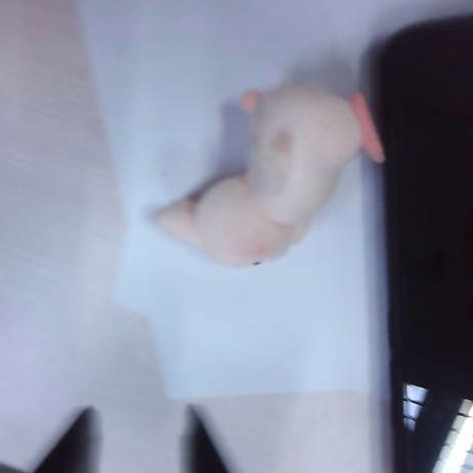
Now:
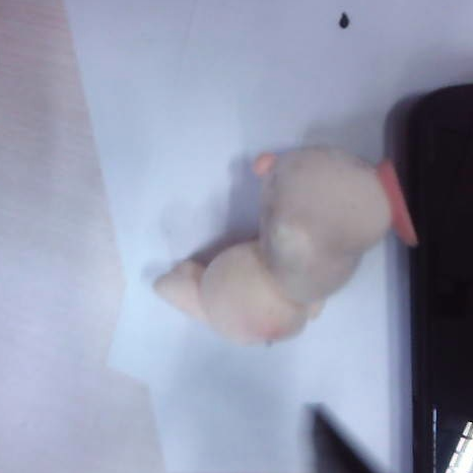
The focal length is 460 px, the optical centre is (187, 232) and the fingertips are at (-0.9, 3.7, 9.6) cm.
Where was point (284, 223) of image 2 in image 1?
[269, 148]
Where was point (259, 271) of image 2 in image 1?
[247, 197]
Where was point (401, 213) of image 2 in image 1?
[371, 134]
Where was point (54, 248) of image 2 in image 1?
[62, 195]
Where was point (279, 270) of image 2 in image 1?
[264, 193]
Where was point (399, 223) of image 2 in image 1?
[369, 143]
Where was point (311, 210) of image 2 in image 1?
[292, 134]
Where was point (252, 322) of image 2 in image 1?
[241, 242]
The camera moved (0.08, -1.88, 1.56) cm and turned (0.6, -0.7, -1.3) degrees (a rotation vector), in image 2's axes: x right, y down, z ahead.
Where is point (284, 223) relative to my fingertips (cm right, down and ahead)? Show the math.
Same point in image 1: (269, 148)
Lens distortion: small
Corrected for the turn = (269, 148) rotated by (-0.6, 0.7, 1.3) degrees = (276, 155)
Parallax in y = 155 - 223 = -68 px
Pixels from centre = 155 - 232 = -77 px
Depth = (focal length * move down - pixels from centre * move ahead) / parallax = (460 * (-1.88) - (-77) * 1.56) / (-68) = (-864.8 - (-120.12)) / (-68) = -744.68 / (-68) = 11.0 cm
Right of the camera = (x - centre x) * depth / focal length = (284 - 187) * 11.0 / 460 = 2.3 cm
Down from the camera = (y - centre y) * depth / focal length = (223 - 232) * 11.0 / 460 = -0.2 cm
From the fingertips = (right, down, depth) - fingertips = (2.3, -0.2, 11.0) - (-0.9, 3.7, 9.6) = (3.2, -3.9, 1.4) cm
If I closed now, would that point be between the fingertips? no
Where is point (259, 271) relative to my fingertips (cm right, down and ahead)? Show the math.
Same point in image 1: (247, 197)
Lens distortion: small
Corrected for the turn = (247, 197) rotated by (-0.6, 0.7, 1.3) degrees = (253, 203)
Parallax in y = 203 - 271 = -68 px
Pixels from centre = 203 - 232 = -29 px
Depth = (focal length * move down - pixels from centre * move ahead) / parallax = (460 * (-1.88) - (-29) * 1.56) / (-68) = (-864.8 - (-45.24)) / (-68) = -819.56 / (-68) = 12.1 cm
Right of the camera = (x - centre x) * depth / focal length = (259 - 187) * 12.1 / 460 = 1.9 cm
Down from the camera = (y - centre y) * depth / focal length = (271 - 232) * 12.1 / 460 = 1.0 cm
From the fingertips = (right, down, depth) - fingertips = (1.9, 1.0, 12.1) - (-0.9, 3.7, 9.6) = (2.8, -2.7, 2.5) cm
If I closed now, would that point be between the fingertips? no
